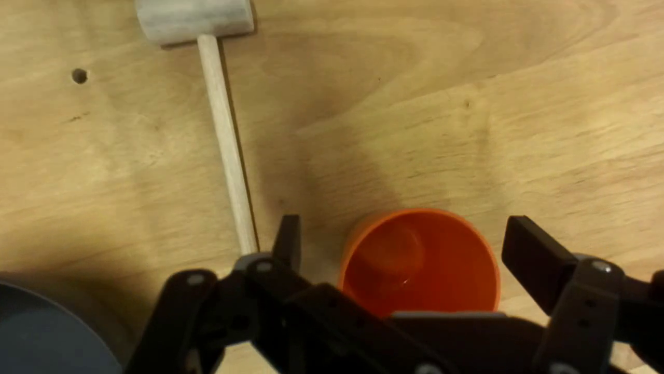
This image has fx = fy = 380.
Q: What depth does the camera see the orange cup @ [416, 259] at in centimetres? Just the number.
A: 25.6
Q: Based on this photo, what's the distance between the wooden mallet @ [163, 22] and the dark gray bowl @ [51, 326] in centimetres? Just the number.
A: 20.2
